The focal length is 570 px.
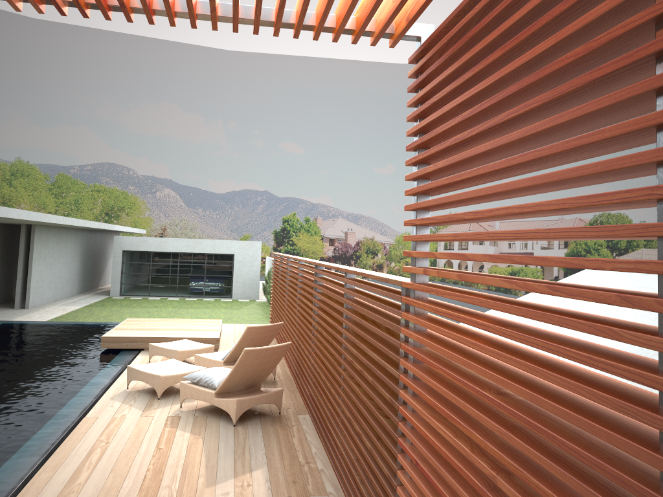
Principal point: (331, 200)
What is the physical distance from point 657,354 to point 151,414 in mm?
7701

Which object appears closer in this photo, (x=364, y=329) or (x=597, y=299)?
(x=597, y=299)

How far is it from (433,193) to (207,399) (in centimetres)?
438

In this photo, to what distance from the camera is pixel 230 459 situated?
5102 millimetres

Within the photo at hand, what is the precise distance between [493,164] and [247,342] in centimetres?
634

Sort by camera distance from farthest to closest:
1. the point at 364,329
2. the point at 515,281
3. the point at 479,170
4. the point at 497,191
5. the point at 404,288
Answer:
the point at 364,329 > the point at 404,288 > the point at 479,170 > the point at 497,191 > the point at 515,281

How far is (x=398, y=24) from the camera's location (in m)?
3.13

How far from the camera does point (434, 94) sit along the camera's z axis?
9.90 feet

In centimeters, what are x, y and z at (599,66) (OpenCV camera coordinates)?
(72, -36, 154)

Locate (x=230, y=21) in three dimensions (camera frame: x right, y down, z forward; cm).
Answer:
(-55, -97, 310)

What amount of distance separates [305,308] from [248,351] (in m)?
1.38

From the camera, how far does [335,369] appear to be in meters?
5.25

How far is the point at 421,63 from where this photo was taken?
121 inches

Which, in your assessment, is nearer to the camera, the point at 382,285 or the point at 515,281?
the point at 515,281

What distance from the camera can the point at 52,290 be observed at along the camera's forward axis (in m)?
22.7

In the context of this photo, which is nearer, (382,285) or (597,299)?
(597,299)

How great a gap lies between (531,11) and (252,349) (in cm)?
491

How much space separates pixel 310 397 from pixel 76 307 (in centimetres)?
1729

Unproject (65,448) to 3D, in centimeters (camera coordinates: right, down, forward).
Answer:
(-242, 226, 520)

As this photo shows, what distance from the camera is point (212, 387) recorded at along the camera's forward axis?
6.39m

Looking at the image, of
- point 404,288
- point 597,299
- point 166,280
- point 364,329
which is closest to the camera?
point 597,299

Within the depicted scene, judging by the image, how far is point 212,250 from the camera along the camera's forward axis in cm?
2717

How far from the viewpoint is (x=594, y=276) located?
14718 mm
